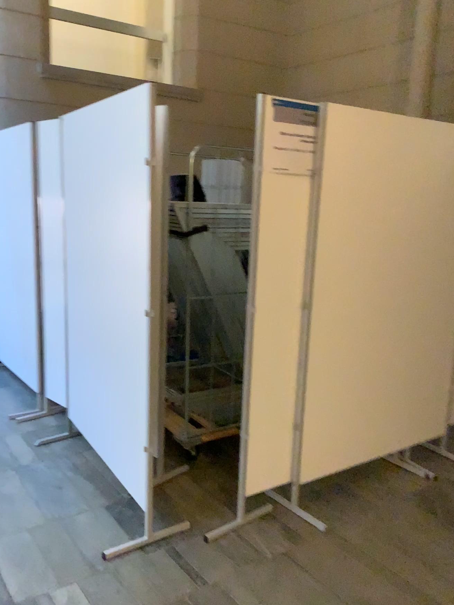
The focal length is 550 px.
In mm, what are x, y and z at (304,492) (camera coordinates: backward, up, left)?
(-2897, -1003, -408)

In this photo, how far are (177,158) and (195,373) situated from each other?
1609mm

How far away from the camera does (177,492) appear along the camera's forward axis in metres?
2.83

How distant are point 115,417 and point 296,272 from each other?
44.4 inches

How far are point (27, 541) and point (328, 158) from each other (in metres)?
2.16

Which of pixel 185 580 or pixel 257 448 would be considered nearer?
pixel 185 580

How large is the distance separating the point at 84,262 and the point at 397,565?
2.07 metres

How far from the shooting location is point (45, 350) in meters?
3.73

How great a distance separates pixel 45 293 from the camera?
11.9ft

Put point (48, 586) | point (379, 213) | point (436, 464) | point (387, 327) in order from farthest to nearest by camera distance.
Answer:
point (436, 464) > point (387, 327) > point (379, 213) > point (48, 586)

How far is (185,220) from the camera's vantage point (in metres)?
2.90

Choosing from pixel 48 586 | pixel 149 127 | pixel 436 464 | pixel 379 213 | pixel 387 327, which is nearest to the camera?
pixel 48 586

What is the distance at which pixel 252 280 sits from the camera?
8.00 feet

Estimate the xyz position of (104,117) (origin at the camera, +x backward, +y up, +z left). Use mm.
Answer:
(-2471, 832, 547)

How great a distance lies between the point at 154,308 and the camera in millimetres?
2603

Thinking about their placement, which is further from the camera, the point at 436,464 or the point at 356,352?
the point at 436,464

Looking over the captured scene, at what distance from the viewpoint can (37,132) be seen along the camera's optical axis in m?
3.46

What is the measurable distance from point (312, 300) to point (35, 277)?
1984 millimetres

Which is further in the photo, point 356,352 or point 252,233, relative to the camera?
point 356,352

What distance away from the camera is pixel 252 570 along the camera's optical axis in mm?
2272

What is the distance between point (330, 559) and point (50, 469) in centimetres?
157

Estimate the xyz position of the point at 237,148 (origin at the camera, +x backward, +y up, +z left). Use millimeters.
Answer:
(-3003, 839, -55)

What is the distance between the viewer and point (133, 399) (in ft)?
8.42
